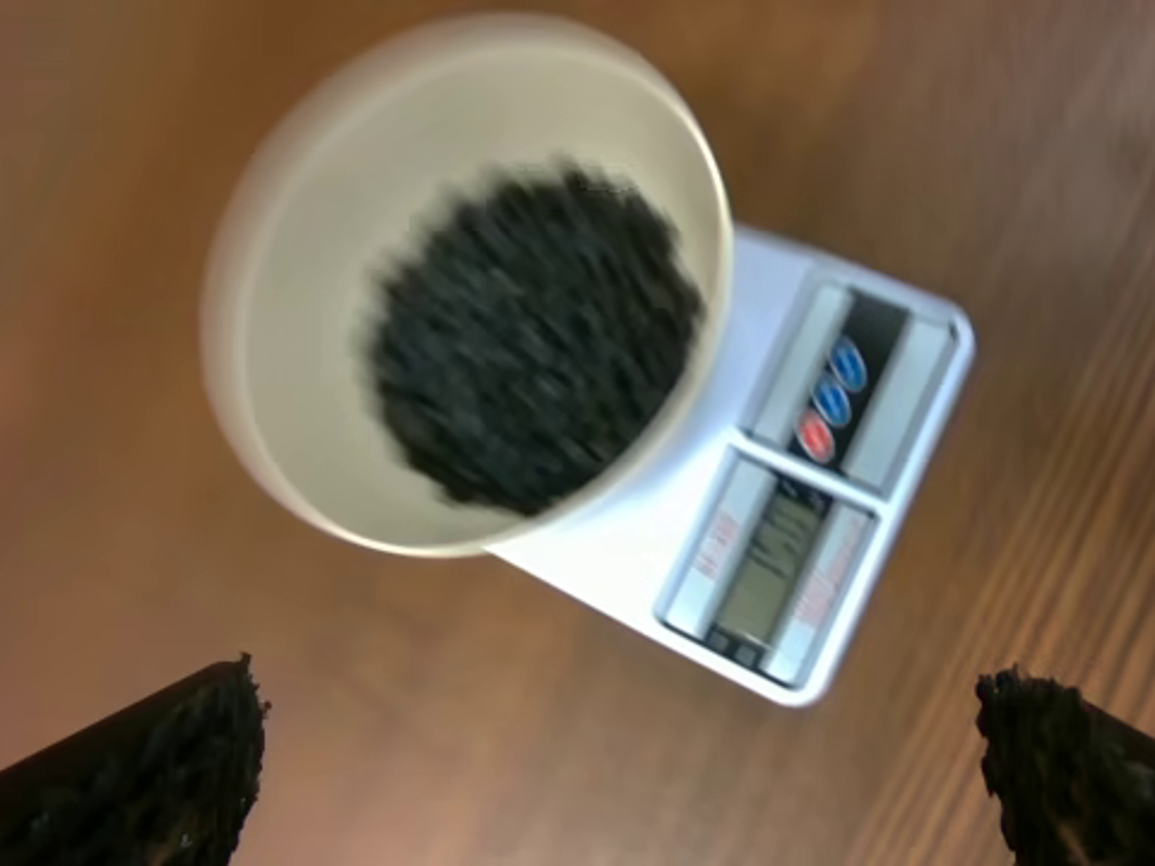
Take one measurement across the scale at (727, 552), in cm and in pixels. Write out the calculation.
Physical size ≈ 15.2 cm
Edges: (650, 635), (842, 261)
Size in the image = √((842 - 650)² + (635 - 261)²) = 420 px
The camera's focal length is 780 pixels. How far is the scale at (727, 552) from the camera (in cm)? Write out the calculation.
Depth = focal length × physical size / size in the image = 780 × 15.2 / 420 = 28.2 cm
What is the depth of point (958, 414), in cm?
28.4
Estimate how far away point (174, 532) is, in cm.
36.4
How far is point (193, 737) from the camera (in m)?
0.082
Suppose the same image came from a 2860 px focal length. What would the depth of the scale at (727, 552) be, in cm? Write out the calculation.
Depth = focal length × physical size / size in the image = 2860 × 15.2 / 420 = 103.5 cm
